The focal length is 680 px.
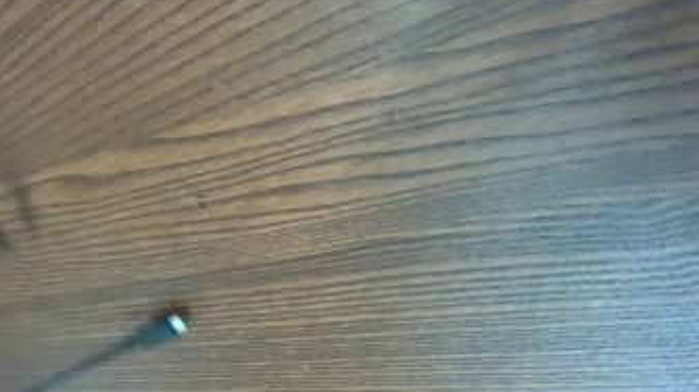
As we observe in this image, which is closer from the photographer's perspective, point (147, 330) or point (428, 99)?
point (428, 99)

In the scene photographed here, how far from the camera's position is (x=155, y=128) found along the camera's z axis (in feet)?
1.036

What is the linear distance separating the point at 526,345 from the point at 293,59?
153 mm

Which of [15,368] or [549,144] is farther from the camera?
[15,368]

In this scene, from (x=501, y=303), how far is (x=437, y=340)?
37 millimetres

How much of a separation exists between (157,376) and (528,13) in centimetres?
28.0

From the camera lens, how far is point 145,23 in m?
0.296

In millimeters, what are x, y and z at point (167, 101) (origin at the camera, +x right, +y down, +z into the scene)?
(-84, -44, 307)

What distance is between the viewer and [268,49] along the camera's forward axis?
0.279m

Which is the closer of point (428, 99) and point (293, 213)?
point (428, 99)

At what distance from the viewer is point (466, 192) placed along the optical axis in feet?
0.892

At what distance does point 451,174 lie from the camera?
27.1 cm

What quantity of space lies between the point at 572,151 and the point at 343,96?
0.294ft

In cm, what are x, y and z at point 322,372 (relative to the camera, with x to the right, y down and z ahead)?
(-1.4, 8.8, 33.5)

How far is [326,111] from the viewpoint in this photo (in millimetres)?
280

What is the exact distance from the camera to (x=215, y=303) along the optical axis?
344 millimetres

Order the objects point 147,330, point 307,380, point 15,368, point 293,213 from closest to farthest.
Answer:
point 293,213 → point 307,380 → point 147,330 → point 15,368

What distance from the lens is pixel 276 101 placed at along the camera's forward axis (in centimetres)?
28.7

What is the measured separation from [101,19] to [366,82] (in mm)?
130

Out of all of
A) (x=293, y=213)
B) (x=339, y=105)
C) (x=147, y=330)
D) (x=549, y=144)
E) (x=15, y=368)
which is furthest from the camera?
(x=15, y=368)

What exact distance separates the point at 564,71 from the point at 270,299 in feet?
0.562

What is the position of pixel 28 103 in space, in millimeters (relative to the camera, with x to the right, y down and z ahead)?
(-167, -48, 340)

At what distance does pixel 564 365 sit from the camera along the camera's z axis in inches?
11.24
